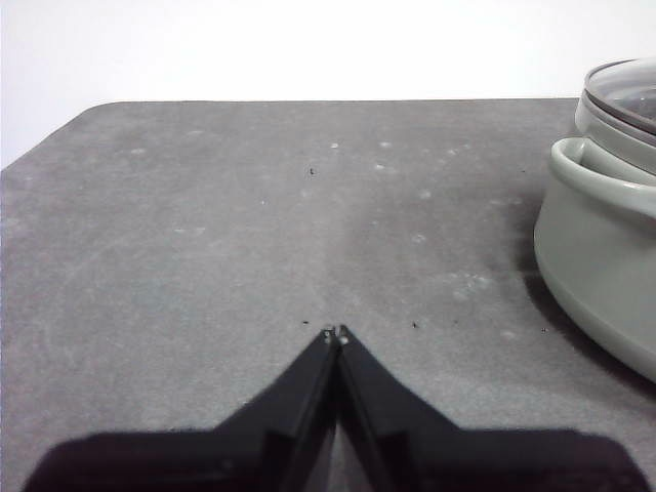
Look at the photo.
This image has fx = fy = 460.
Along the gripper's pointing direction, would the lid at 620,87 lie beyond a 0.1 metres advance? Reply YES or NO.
YES.
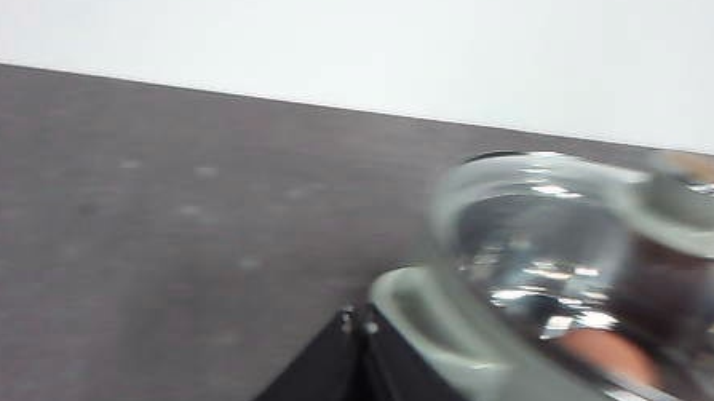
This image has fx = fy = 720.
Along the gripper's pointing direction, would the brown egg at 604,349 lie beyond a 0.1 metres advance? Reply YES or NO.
YES.
